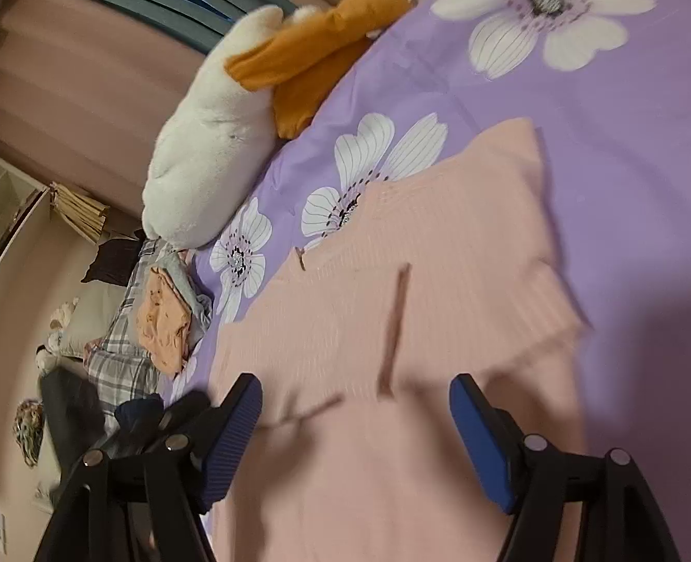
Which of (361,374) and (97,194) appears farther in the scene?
(97,194)

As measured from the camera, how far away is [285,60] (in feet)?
1.06

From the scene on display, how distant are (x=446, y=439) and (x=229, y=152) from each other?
44.7cm

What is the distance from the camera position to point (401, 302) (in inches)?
7.80

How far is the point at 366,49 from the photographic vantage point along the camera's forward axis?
0.38 m

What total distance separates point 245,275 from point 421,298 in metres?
0.41

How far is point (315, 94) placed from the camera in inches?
15.07

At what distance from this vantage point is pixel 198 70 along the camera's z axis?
951 millimetres

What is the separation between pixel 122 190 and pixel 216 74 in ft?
4.89

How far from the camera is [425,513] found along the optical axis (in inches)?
4.76

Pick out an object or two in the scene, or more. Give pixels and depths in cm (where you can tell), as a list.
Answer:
- purple flowered bedspread (667, 175)
- pink ribbed sweater (408, 372): 17.1 cm

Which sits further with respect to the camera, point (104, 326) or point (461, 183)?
point (104, 326)

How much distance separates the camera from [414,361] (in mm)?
170

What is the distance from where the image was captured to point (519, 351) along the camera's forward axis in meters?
0.12

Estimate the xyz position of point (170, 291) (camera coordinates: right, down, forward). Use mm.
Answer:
(-386, 18, 628)

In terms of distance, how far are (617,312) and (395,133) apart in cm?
29.2

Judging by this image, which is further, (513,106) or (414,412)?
(513,106)

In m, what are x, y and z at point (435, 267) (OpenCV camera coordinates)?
(0.054, -0.009, 0.187)
